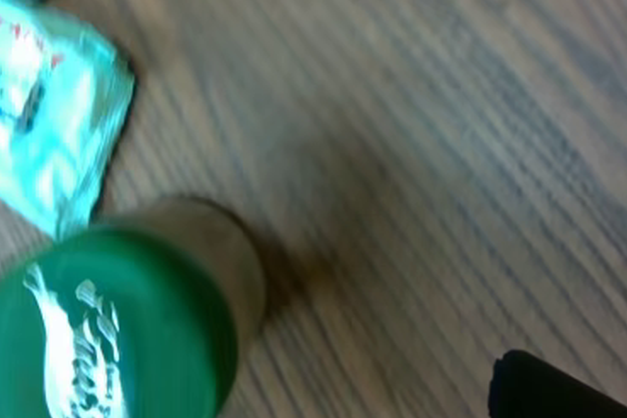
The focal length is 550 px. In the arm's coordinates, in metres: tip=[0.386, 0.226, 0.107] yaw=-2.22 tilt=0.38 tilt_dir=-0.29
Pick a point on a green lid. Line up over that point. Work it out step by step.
Green lid: at (131, 303)
Going straight down, the gripper lands at: (282, 246)
Offset right in the image ≈ -0.028 m
Offset up in the image ≈ 0.004 m
Image right, in the arm's axes = (cos(yaw), sin(yaw)) = (cos(-2.22), sin(-2.22)) = (-0.605, -0.797)
Image up, in the arm's axes = (-sin(yaw), cos(yaw)) = (0.797, -0.605)
Move = offset right × image right + offset up × image up = -0.028 × (-0.605, -0.797) + 0.004 × (0.797, -0.605) = (0.020, 0.020) m
New position = tip + move = (0.386, 0.226) + (0.020, 0.020) = (0.406, 0.246) m
Length of the move = √(0.020² + 0.020²) = 0.028 m
Lined up before moving (within 0.02 m)? 0.028 ≥ 0.02, so no
